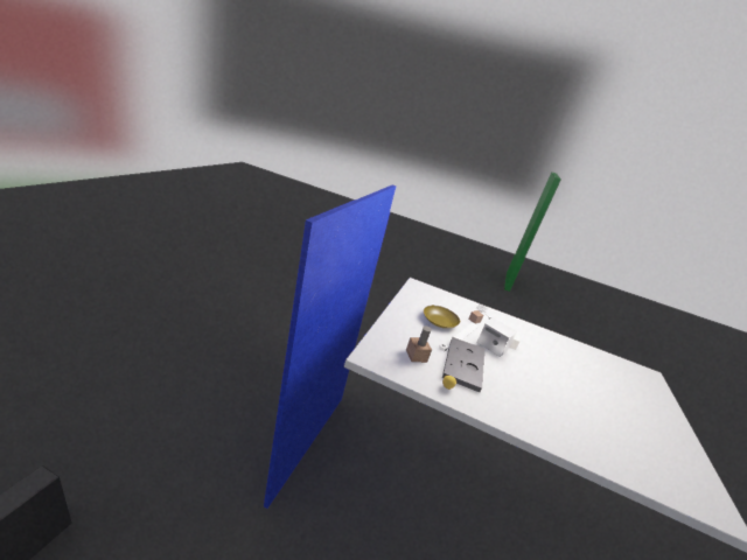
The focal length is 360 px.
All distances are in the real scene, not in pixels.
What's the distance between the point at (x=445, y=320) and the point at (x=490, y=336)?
19.1 cm
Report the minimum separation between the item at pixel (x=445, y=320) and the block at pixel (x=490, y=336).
8.1 cm
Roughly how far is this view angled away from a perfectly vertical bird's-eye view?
63 degrees
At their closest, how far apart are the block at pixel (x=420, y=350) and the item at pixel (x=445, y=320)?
14.8 cm
